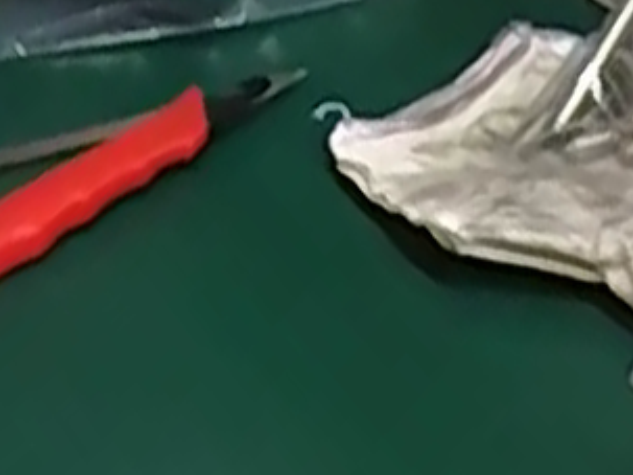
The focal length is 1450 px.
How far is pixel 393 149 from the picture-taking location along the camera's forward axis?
41.1 cm

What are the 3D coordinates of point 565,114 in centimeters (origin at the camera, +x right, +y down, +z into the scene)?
(6.9, -3.5, 41.4)

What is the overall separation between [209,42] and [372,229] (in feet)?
0.349

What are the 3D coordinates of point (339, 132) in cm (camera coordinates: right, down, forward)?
(0.6, -2.9, 41.1)

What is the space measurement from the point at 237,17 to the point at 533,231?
14.5 centimetres

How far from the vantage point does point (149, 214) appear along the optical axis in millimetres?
393

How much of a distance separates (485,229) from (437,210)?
1.6 centimetres

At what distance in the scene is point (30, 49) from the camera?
1.512ft

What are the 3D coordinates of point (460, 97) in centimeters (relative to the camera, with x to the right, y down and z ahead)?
(4.3, -4.2, 43.4)

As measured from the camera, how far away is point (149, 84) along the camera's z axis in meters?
0.468

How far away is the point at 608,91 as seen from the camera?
1.364 feet

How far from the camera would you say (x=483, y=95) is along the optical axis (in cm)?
43.8

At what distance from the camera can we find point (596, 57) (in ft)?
1.372

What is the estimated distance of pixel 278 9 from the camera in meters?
0.473

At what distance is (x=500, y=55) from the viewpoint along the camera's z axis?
44.8cm

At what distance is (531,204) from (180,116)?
0.106 metres
